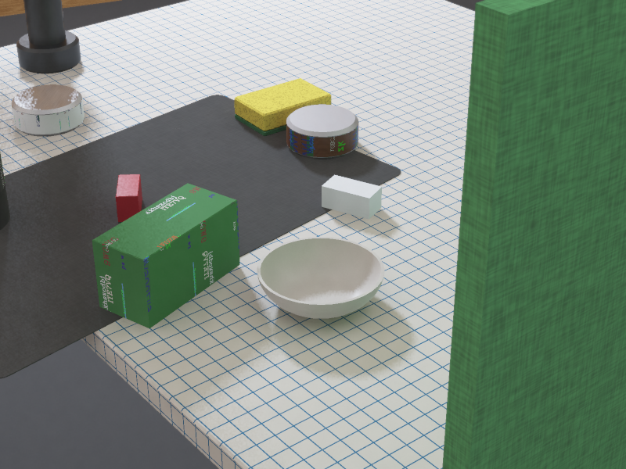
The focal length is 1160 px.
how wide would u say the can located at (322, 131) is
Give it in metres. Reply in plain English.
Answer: 0.08 meters or so.
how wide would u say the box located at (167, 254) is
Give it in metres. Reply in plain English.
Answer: 0.09 meters or so.
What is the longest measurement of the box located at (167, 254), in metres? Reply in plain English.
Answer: About 0.15 meters.
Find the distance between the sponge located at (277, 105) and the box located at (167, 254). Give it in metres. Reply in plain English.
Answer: My estimate is 0.41 meters.
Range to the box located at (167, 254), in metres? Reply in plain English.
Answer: The box located at (167, 254) sits about 1.04 meters away.
